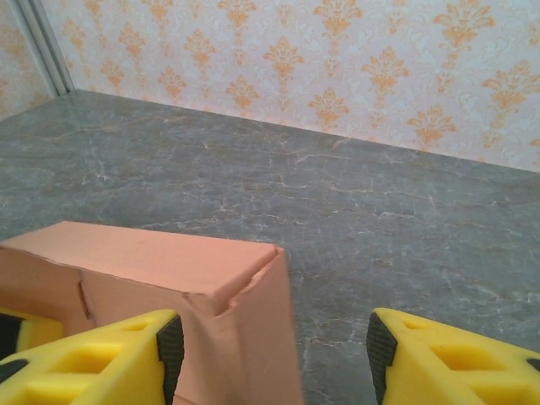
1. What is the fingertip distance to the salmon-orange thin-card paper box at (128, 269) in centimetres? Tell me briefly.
About 6.1 cm.
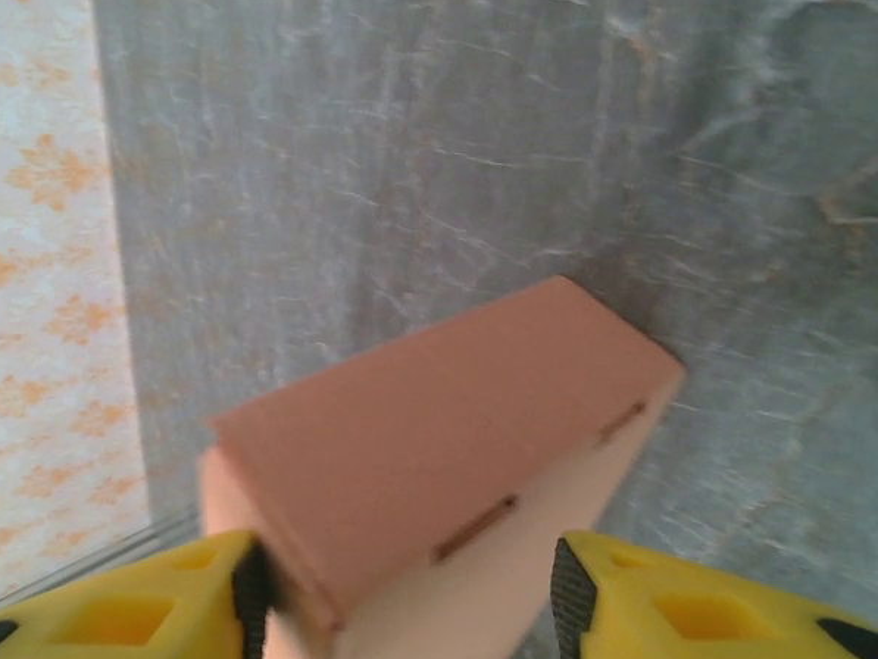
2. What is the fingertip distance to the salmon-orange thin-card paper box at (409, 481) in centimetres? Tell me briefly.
About 1.2 cm.
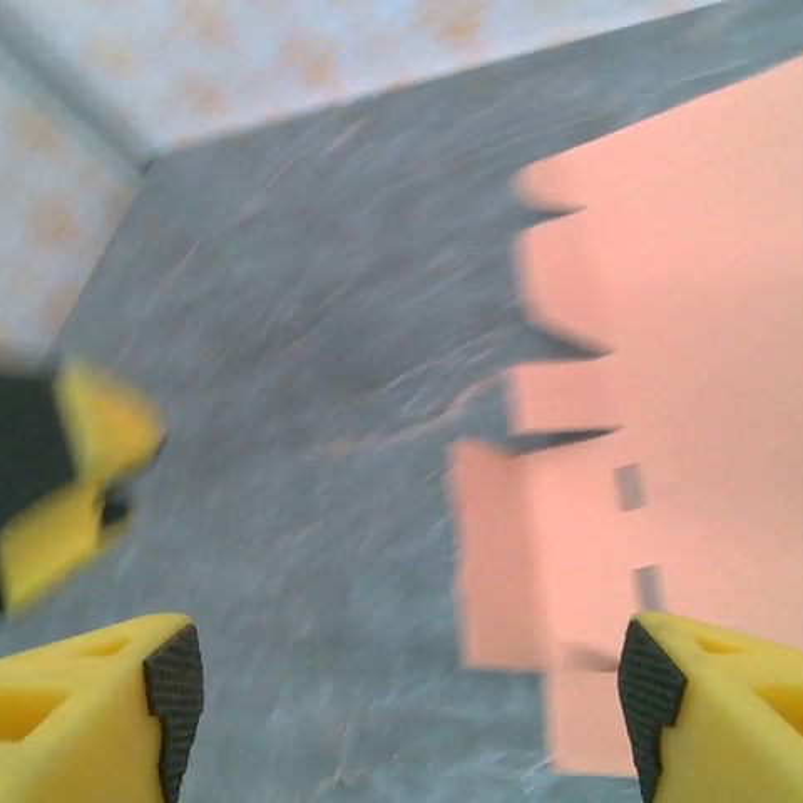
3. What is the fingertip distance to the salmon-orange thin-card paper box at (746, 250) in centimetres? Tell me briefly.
About 28.6 cm.
